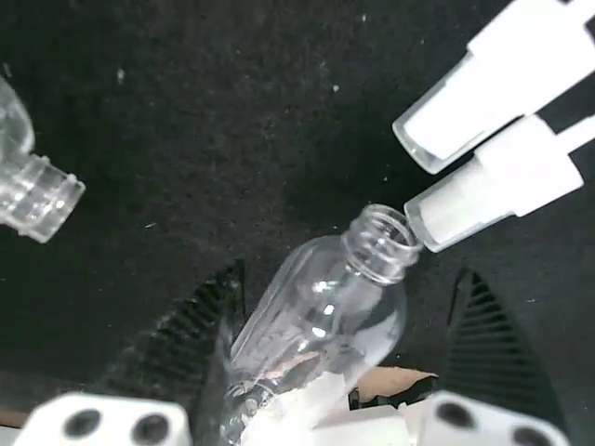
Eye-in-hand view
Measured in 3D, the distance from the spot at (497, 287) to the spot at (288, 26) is 4.5 in.
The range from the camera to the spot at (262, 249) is 5.5 in.
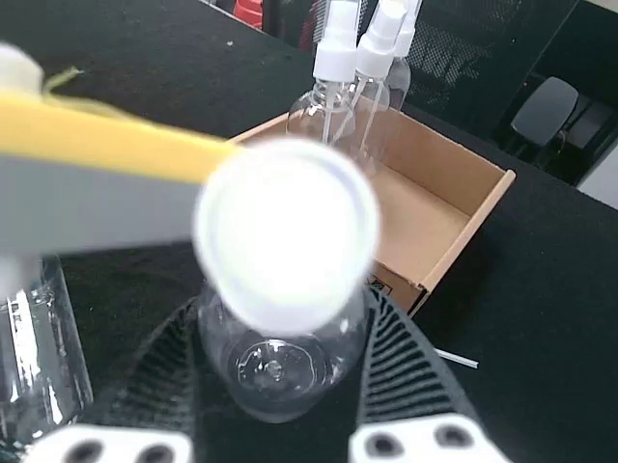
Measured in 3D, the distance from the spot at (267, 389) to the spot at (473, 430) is 1.9 in.
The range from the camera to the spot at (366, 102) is 11.1 in.
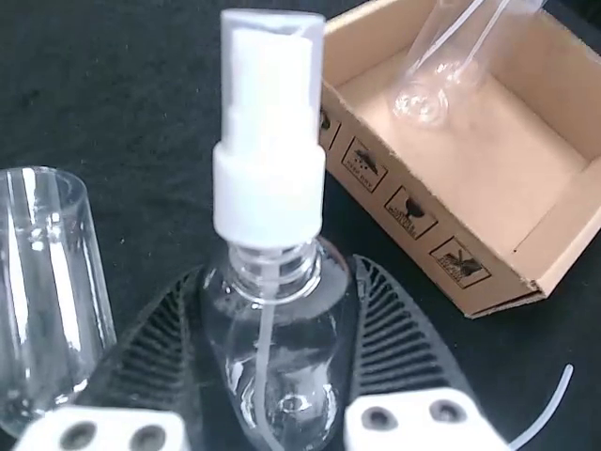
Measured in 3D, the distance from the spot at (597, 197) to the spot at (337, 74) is 5.7 in.
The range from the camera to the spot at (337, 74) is 9.5 in.
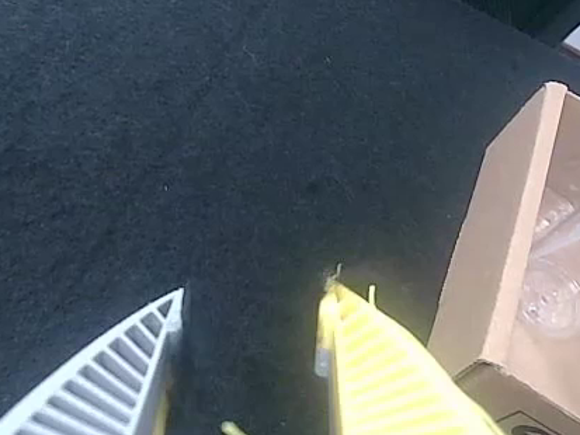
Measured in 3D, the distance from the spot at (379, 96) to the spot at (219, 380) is 6.9 in.
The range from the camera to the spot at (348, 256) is 10.2 in.
